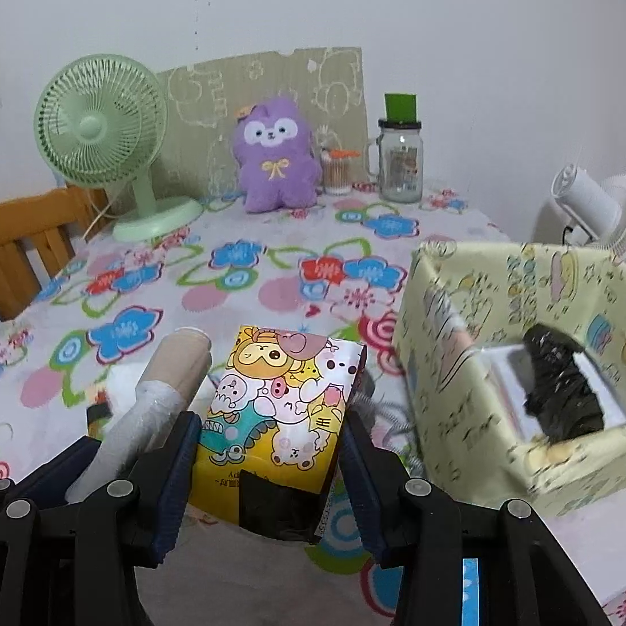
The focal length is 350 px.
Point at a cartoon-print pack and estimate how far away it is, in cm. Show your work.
Position in the image: (275, 415)
Edges: (210, 407), (335, 444)
Apparent size = √((335 − 210)² + (444 − 407)²) = 130 px
Real size ≈ 4.4 cm
Distance = focal length × real size ÷ apparent size = 350 × 4.4 ÷ 130 = 11.8 cm
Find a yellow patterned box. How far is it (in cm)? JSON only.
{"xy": [472, 297], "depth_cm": 21.3}
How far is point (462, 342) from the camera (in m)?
0.135
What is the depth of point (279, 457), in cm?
10.6
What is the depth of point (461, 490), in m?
0.121
